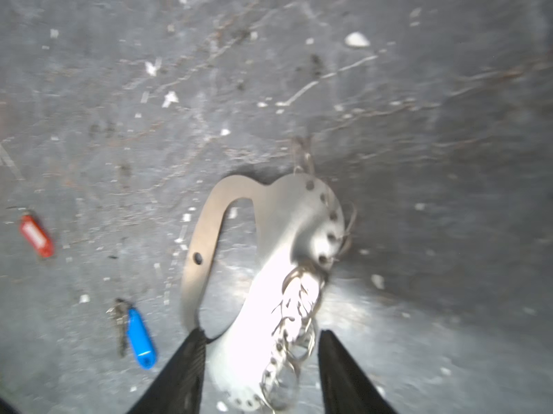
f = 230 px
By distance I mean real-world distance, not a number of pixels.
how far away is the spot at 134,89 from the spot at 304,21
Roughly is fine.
12 cm

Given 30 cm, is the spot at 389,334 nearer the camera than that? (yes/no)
Yes

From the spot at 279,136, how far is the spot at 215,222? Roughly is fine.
6 cm

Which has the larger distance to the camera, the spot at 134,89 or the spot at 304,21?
The spot at 134,89

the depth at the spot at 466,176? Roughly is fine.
10 cm

